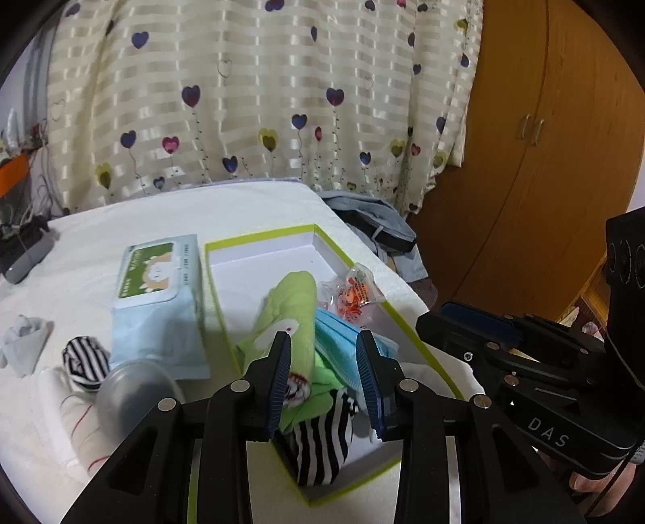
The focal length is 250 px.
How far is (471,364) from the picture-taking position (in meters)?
0.101

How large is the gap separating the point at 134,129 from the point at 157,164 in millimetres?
125

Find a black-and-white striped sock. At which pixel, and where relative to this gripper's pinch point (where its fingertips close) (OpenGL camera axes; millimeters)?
(323, 443), offset (1, -80, -9)

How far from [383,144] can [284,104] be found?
1.268 ft

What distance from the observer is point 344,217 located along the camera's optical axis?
685 millimetres

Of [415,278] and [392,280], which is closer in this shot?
[392,280]

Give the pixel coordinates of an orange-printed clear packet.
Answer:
(351, 294)

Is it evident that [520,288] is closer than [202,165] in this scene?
No

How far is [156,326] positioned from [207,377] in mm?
55

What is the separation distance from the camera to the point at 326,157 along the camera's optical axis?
2.507 feet

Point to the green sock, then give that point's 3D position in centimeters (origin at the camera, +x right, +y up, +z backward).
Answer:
[294, 306], at (-1.9, -2.3, -17.7)

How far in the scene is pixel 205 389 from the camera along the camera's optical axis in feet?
0.583

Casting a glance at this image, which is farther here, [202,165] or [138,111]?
[202,165]

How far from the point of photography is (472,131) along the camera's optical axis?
680 mm

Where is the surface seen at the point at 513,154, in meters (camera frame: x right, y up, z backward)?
(0.632, 0.392, -0.566)

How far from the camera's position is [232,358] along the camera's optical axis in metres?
0.175

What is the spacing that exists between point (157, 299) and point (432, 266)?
41.88 inches

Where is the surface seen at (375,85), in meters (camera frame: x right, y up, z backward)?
(0.171, 0.595, -0.607)

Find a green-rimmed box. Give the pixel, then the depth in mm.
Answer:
(262, 238), 305 mm

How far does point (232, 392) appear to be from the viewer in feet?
0.237

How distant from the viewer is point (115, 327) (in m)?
0.137

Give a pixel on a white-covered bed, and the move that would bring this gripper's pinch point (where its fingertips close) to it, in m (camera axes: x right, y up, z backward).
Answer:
(202, 210), offset (-0.207, 0.145, -0.255)
